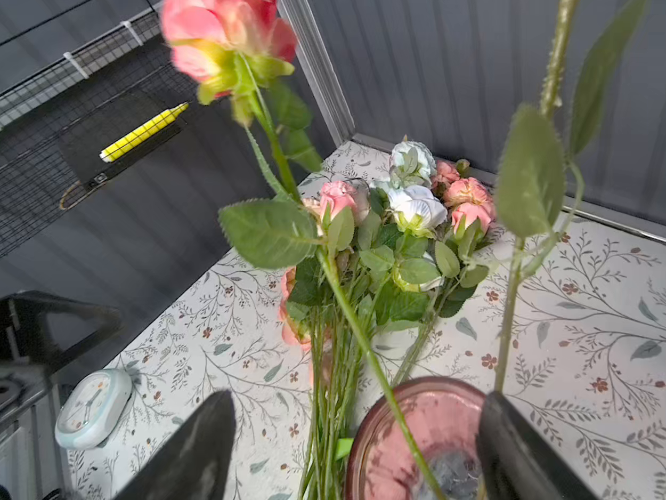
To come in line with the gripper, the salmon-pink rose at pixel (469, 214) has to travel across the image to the left.
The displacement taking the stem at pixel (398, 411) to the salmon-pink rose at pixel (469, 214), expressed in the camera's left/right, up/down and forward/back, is 12.9 cm right, 10.1 cm up and 28.4 cm forward.
